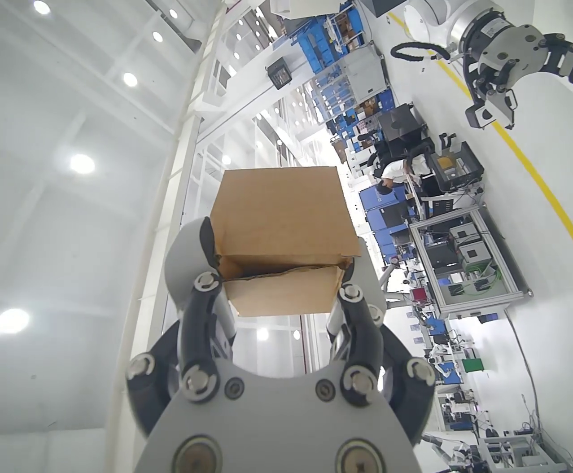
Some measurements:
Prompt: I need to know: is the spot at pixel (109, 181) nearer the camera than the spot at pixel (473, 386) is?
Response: Yes.

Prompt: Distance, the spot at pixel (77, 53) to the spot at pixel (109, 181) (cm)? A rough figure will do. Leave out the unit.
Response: 311

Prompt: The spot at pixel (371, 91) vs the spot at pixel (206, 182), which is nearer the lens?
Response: spot at pixel (371, 91)

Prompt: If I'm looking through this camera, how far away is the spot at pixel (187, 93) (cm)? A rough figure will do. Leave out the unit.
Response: 687

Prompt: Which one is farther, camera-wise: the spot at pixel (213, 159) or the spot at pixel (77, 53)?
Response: spot at pixel (213, 159)

